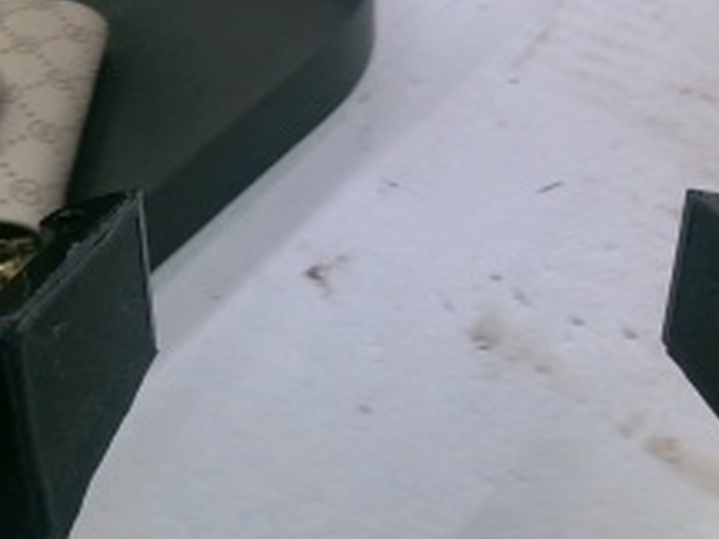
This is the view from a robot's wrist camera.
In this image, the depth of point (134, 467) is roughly 176 millimeters.
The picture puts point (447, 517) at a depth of 167 millimeters.
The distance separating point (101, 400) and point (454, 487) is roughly 106 millimeters.
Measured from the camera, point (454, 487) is 171 millimeters away.
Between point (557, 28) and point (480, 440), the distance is 177 millimeters.
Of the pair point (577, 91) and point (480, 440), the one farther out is point (577, 91).
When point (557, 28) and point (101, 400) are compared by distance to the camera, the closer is point (101, 400).
